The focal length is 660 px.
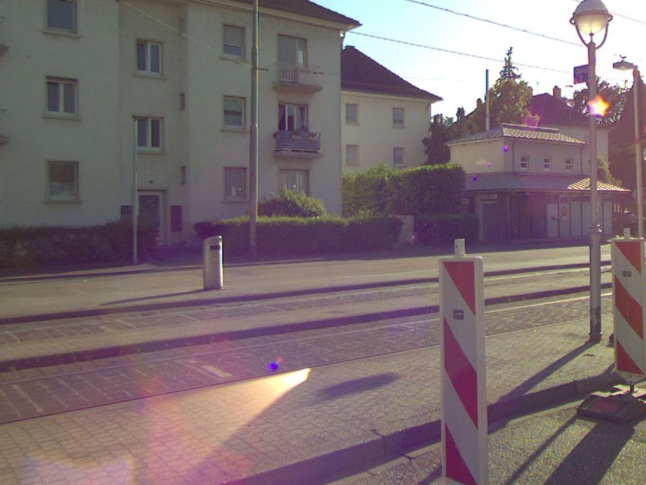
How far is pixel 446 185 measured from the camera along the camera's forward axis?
30.6 m

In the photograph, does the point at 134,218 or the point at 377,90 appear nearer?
the point at 134,218

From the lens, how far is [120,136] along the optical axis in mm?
26946

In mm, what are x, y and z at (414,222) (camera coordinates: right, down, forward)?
(4297, -887, 31023)

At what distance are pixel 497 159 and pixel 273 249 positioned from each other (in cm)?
1532

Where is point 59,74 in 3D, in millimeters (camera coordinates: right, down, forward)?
(-9184, -5773, 25230)

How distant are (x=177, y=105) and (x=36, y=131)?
5.28 meters

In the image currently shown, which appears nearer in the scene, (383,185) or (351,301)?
(351,301)

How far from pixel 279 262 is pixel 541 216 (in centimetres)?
1666

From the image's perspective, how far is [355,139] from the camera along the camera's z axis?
159 feet

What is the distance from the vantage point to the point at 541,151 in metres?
35.6

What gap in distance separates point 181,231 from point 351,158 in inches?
877

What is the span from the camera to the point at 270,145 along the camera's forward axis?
29540 mm

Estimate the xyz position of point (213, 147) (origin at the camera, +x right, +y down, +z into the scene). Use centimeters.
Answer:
(-435, -376, 2824)

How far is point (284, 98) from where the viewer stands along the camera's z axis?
29.8 m

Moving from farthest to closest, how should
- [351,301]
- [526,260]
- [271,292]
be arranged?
[526,260]
[271,292]
[351,301]

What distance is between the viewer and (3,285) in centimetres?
1703

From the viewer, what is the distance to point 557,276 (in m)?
14.9

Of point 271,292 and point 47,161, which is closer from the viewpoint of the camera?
point 271,292

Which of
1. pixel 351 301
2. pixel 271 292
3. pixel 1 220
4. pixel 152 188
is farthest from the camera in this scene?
pixel 152 188

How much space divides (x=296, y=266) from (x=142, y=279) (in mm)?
4360

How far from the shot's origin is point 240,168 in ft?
95.3

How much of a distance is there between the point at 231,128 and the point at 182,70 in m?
2.93
